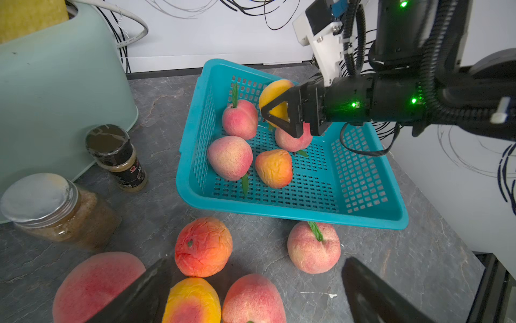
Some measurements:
gripper needs to line up with the jar at (60, 212) — move left or right?
Left.

Based on this photo, does the end effector appear left of the teal basket at (343, 189)?
Yes.

Tell me whether the teal basket at (343, 189) has to head closer to the camera or farther from the camera to reach the jar at (60, 212).
Closer.

